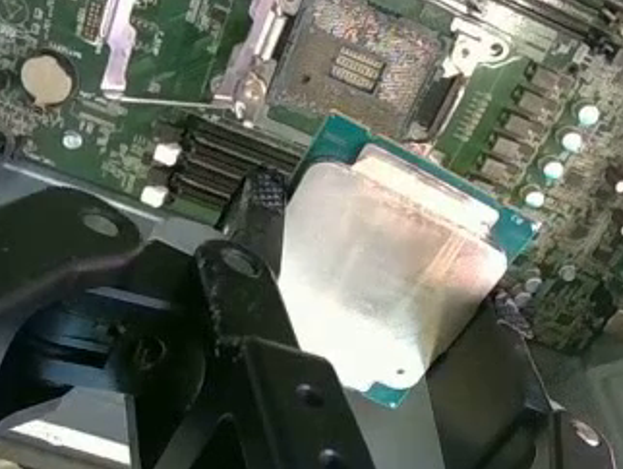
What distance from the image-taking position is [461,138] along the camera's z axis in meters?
0.32

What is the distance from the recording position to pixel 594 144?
1.062 ft

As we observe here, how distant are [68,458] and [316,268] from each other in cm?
11.8

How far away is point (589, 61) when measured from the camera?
1.005 feet

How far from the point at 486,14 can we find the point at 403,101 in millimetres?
45

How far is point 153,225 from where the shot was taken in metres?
0.34

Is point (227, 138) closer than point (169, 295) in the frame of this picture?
No

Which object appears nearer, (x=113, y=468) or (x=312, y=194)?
(x=312, y=194)

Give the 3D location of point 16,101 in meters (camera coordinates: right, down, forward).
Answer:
(-0.122, -0.054, 0.324)

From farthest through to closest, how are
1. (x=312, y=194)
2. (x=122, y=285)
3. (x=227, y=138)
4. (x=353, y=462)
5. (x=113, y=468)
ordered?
(x=227, y=138)
(x=113, y=468)
(x=312, y=194)
(x=122, y=285)
(x=353, y=462)

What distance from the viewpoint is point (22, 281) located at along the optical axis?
3.36 inches

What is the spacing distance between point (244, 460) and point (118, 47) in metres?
0.21

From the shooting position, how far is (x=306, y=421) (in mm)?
79

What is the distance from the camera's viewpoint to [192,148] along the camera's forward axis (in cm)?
32.6

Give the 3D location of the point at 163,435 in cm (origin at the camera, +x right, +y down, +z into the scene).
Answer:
(-1.9, 2.6, 9.9)

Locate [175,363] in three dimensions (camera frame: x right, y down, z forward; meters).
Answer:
(-0.019, 0.018, 0.104)

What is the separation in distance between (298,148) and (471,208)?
7.32 inches

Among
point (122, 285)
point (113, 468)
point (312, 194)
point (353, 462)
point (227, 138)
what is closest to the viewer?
point (353, 462)

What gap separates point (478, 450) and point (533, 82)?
21.8 centimetres

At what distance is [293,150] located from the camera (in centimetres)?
32.9

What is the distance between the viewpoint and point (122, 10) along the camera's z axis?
0.842 ft

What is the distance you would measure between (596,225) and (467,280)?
0.720 ft

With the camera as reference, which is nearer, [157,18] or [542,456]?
[542,456]
